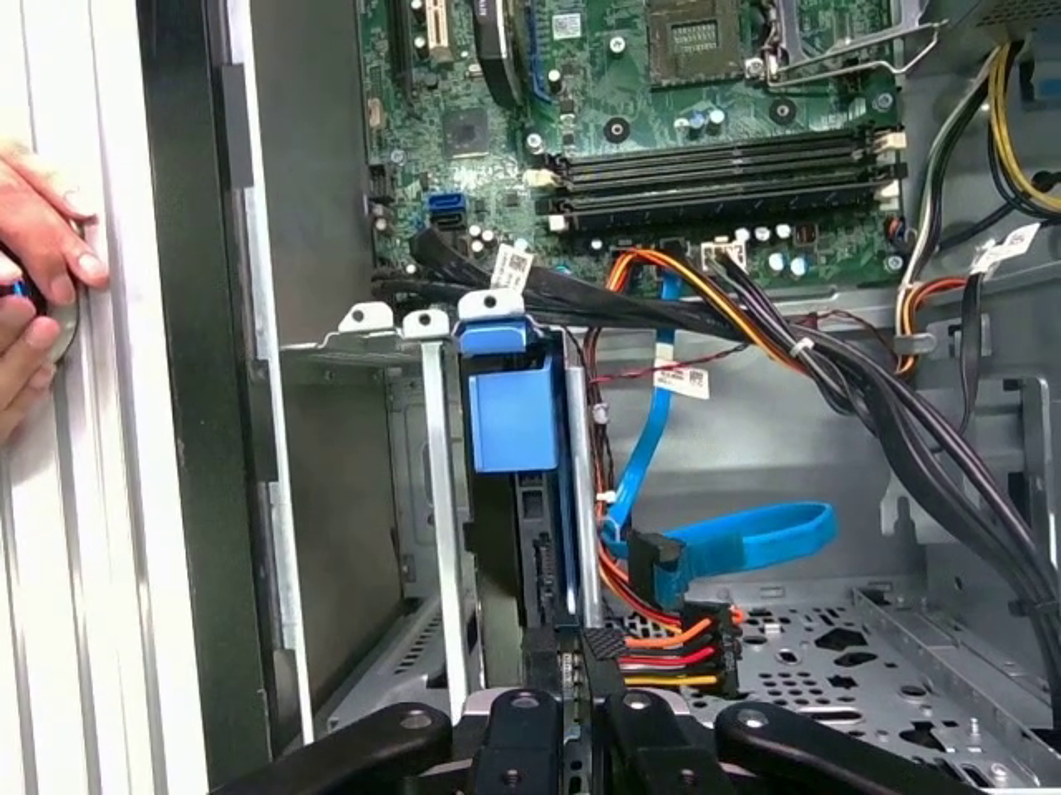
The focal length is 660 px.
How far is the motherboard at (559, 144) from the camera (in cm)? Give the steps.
Real size ≈ 24.1 cm
Opposite edges: (368, 144), (904, 144)
Size in the image = 904 - 368 = 536 px
Depth = focal length · real size / size in the image = 660 · 24.1 / 536 = 29.7 cm
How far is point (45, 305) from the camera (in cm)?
34.2
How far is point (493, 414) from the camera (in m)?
0.174
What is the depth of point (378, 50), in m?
0.317
